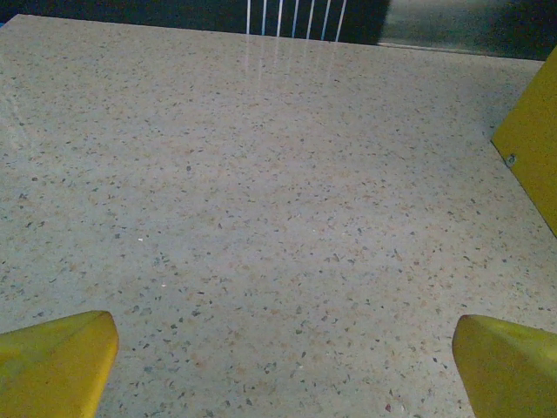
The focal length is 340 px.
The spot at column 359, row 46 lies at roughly 417 millimetres from the camera.
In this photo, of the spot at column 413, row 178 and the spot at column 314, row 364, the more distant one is the spot at column 413, row 178.
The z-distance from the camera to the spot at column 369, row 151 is 277 millimetres.
